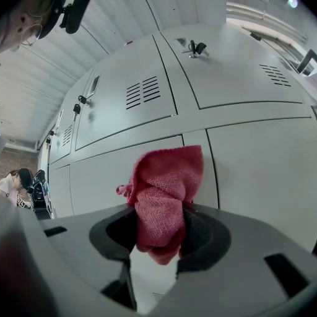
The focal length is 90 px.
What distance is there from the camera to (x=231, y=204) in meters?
0.086

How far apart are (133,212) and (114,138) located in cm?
12.3

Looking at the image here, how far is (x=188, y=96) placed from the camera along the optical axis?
4.71 inches

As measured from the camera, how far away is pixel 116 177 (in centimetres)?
14.1

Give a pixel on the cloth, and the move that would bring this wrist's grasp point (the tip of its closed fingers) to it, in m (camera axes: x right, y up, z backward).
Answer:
[163, 186], offset (0.010, 0.025, 0.025)

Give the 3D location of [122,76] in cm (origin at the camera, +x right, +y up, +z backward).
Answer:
(-9.2, 20.5, -18.0)

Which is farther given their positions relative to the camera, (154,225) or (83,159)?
(83,159)

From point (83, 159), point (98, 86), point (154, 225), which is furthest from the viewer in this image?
point (98, 86)

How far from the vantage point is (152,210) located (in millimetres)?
77

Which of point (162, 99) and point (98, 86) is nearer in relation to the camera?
point (162, 99)

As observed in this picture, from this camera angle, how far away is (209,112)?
0.353 ft

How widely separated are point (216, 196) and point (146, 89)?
200mm

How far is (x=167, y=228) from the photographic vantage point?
71 millimetres

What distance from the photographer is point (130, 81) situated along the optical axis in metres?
0.165

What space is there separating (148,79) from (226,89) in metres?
0.142

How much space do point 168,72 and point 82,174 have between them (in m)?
0.279

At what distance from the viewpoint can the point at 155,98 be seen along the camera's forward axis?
0.450 feet

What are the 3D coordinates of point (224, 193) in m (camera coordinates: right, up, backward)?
(0.076, -0.041, -0.091)
